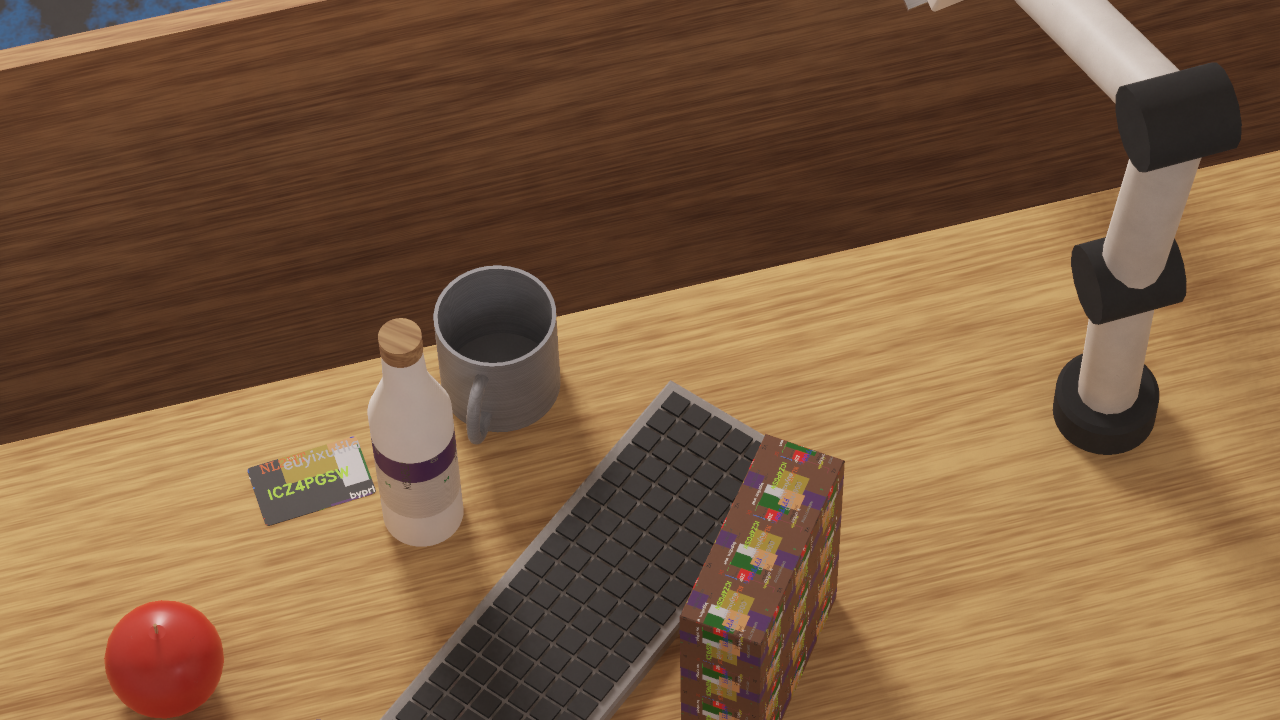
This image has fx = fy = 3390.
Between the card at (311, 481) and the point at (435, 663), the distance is 19 centimeters.
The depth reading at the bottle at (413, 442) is 239 centimeters.
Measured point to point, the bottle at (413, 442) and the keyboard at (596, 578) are 18 centimeters apart.
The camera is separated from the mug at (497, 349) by 259 centimeters.
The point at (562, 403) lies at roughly 257 centimeters from the camera.
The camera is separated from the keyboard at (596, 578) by 246 centimeters.
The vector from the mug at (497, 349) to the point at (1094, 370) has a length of 46 centimeters.
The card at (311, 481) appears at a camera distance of 253 centimeters.
